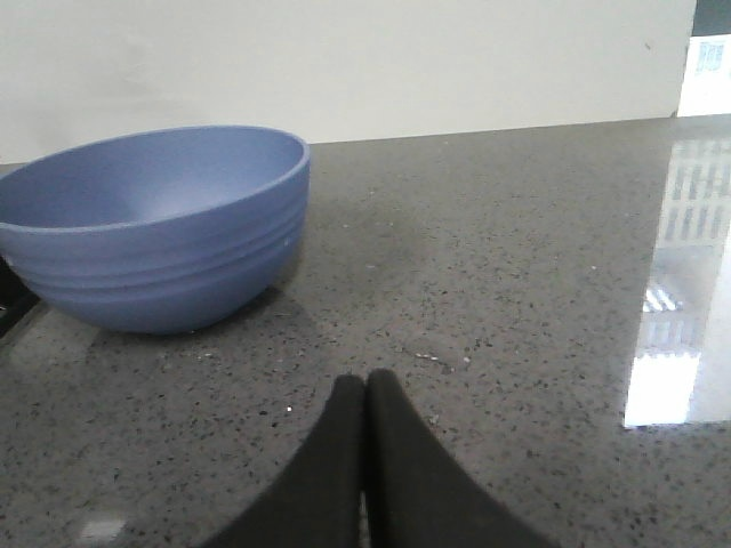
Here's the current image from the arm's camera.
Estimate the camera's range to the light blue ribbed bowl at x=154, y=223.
around 20.4 centimetres

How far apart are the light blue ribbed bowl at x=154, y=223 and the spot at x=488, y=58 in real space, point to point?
around 42.4 centimetres

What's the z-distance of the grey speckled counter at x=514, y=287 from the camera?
around 28.7 centimetres

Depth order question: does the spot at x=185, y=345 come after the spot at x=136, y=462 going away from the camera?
yep

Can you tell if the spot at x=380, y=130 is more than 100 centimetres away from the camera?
nope

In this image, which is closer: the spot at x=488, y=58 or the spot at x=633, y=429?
the spot at x=633, y=429

